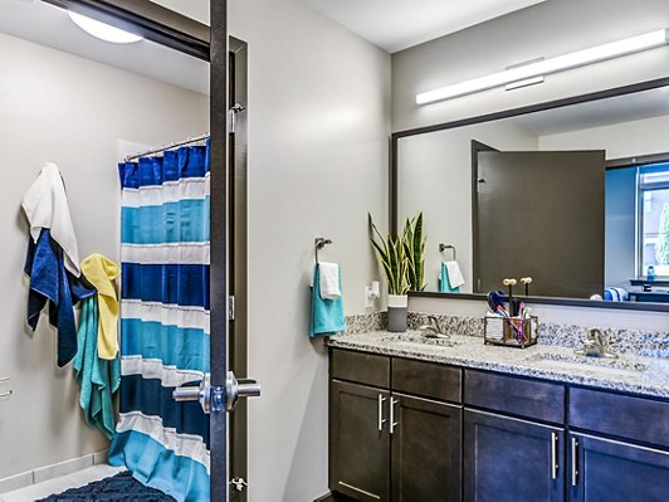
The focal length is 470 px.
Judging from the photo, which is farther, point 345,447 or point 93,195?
point 93,195

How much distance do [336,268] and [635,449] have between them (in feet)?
4.60

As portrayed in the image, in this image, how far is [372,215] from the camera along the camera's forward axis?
110 inches

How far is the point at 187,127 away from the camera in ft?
10.8

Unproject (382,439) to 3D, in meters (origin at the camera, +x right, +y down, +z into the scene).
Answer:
(0.23, 0.90, 2.23)

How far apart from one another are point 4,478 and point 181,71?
2.54m

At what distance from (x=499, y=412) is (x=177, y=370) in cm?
159

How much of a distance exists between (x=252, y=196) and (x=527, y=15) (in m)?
1.68

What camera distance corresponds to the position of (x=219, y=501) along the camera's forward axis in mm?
845

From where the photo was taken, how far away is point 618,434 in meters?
1.62

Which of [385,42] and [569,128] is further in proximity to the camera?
[385,42]

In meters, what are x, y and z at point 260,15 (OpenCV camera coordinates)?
(-0.34, -1.08, 2.15)

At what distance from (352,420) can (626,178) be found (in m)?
1.73

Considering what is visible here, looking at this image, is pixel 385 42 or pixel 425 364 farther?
pixel 385 42

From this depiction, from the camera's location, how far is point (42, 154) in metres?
2.64

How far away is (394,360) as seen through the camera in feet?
7.21

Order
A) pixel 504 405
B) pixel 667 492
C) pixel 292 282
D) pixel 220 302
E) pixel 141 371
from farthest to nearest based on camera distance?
pixel 141 371, pixel 292 282, pixel 504 405, pixel 667 492, pixel 220 302

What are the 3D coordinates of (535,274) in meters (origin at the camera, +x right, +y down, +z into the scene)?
(1.02, 0.12, 2.40)

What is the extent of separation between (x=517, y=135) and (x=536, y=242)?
57 cm

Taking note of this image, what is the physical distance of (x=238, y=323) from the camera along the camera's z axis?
204 cm

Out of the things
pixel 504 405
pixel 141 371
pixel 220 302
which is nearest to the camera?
pixel 220 302

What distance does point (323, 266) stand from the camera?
7.66 feet

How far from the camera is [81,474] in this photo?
2.73 meters
